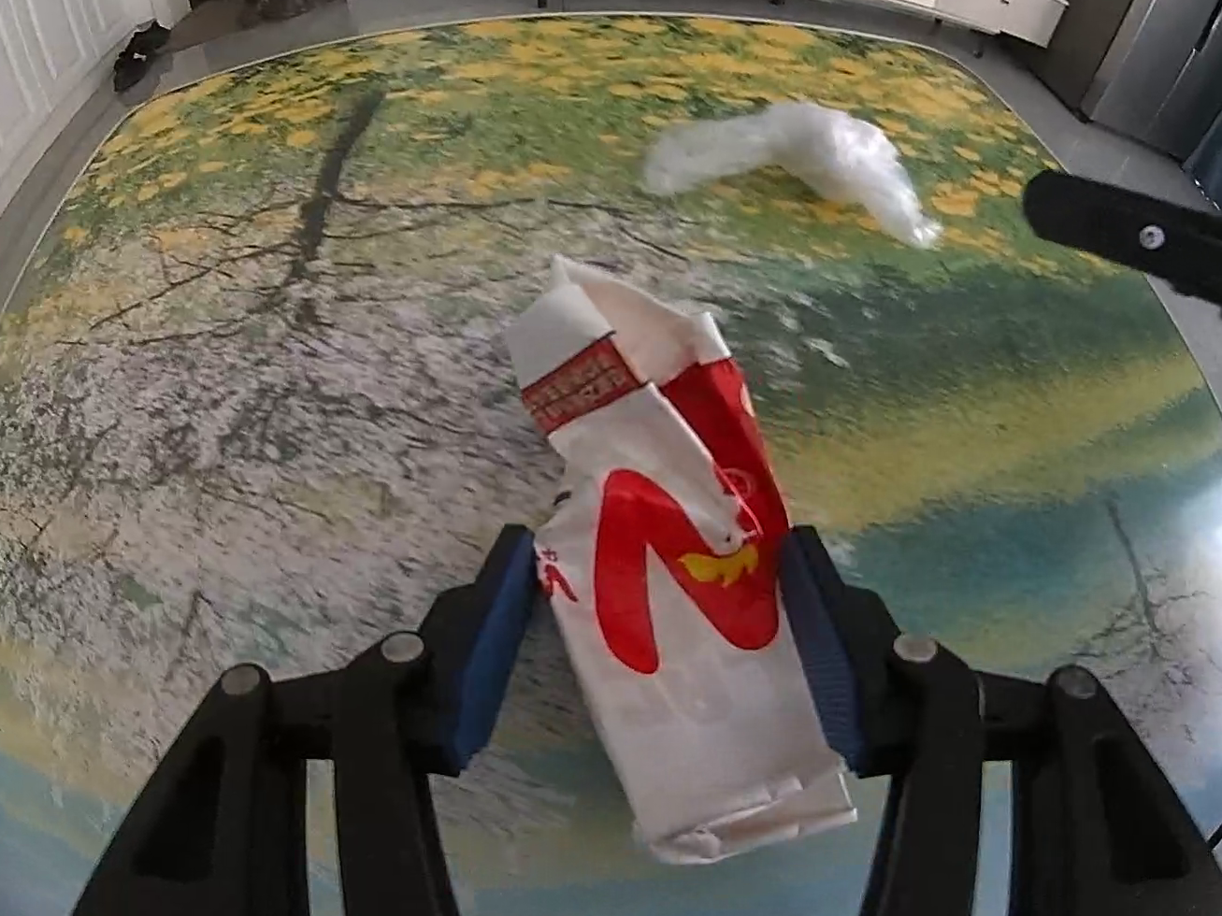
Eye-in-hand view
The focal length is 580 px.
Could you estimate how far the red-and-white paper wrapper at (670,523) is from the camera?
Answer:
Around 111mm.
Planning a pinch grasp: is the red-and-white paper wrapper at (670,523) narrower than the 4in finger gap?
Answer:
Yes.
